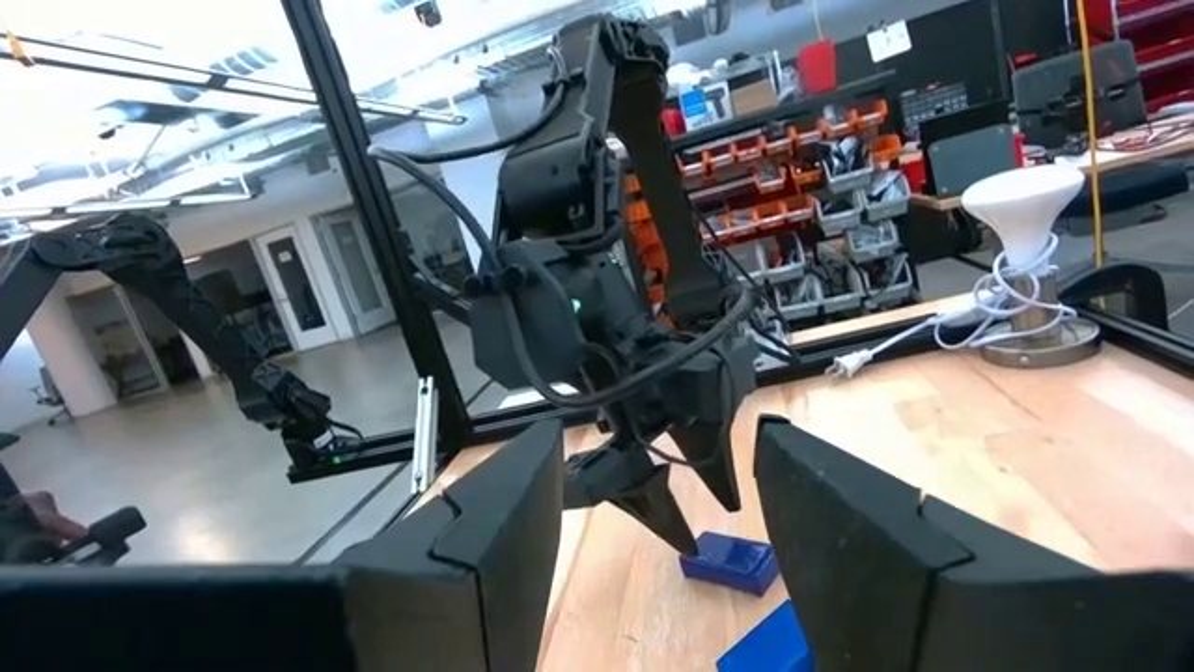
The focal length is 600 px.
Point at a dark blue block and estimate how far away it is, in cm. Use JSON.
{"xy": [735, 562], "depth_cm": 39.9}
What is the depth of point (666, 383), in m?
0.360
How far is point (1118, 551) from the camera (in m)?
0.332
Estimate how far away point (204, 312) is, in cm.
74.6
